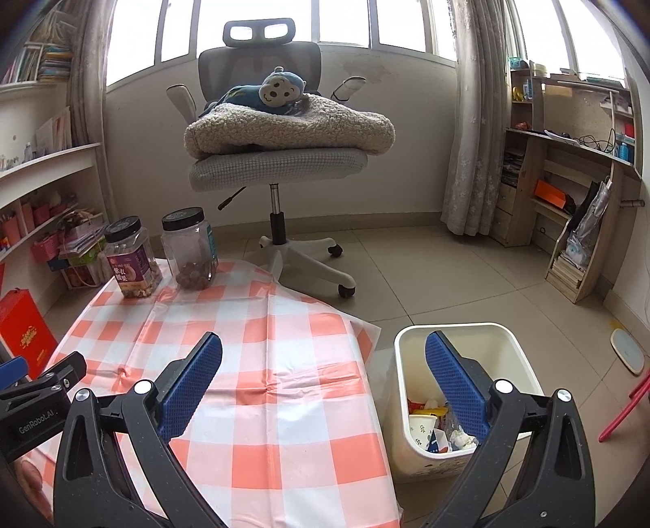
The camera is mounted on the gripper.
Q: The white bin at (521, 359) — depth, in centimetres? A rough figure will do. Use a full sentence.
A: The estimated depth of the white bin at (521, 359) from the camera is 29 cm.
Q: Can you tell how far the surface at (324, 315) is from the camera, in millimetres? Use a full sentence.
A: In this image, the depth of the surface at (324, 315) is roughly 420 mm.
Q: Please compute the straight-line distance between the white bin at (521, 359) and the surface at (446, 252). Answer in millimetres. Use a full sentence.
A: The actual distance between the white bin at (521, 359) and the surface at (446, 252) is close to 969 mm.
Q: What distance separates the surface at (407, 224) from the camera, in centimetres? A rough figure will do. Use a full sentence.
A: Relative to the camera, the surface at (407, 224) sits at a depth of 148 cm.
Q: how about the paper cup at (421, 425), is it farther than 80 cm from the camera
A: no
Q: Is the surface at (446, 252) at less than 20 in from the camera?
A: no
